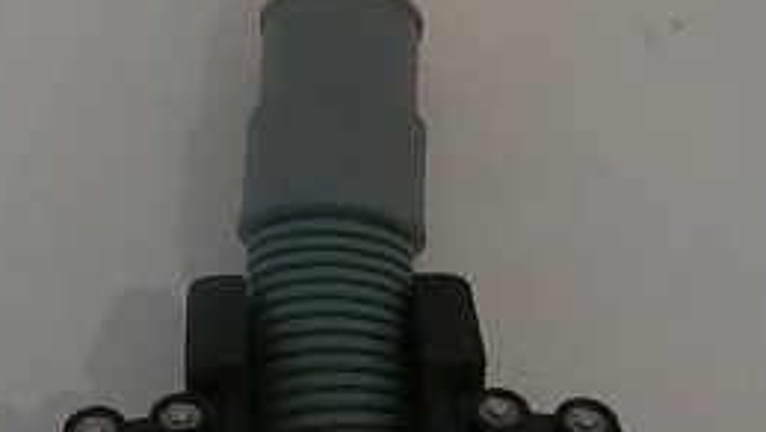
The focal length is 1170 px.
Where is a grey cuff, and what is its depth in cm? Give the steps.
Position in the image: (335, 108)
Endpoints: (252, 107), (420, 115)
Size in pixels = sqrt((420 - 252)^2 + (115 - 107)^2) = 168 px
Physical size ≈ 2.6 cm
Depth = focal length * physical size / size in pixels = 1170 * 2.6 / 168 = 18.1 cm
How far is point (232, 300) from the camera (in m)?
0.16
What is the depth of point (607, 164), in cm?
20.5
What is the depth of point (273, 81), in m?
0.18
